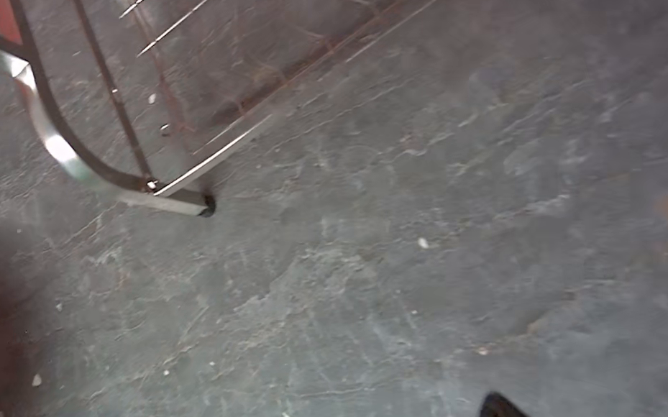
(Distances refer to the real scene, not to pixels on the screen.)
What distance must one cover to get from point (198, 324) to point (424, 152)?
0.642 ft

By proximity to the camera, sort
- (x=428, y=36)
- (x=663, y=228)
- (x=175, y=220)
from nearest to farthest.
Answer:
(x=663, y=228) → (x=428, y=36) → (x=175, y=220)

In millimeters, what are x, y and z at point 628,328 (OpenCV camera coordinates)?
(151, 57, 306)

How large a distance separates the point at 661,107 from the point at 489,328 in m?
0.149

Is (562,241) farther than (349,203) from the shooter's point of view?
No

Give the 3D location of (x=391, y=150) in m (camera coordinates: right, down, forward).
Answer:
(0.035, -0.038, 0.337)

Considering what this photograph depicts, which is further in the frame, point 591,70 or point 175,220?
point 175,220

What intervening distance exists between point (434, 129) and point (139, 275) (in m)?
0.241

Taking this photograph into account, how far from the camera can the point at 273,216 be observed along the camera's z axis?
13.75 inches

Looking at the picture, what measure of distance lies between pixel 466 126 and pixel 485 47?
0.050 meters

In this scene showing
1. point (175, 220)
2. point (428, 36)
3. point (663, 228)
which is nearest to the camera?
point (663, 228)

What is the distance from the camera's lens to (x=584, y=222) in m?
0.314

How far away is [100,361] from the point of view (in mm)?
366

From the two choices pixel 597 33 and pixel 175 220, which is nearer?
pixel 597 33

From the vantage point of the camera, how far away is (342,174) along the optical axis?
13.48 inches

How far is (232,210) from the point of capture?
0.356 meters

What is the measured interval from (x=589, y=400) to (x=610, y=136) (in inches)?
5.36

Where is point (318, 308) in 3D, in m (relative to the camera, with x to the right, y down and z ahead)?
(-0.014, 0.062, 0.338)

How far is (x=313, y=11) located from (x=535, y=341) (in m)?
0.245

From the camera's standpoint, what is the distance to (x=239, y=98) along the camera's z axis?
36.2 cm

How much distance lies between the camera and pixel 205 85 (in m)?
0.369

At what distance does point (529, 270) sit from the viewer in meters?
0.317

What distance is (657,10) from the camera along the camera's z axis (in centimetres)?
31.5
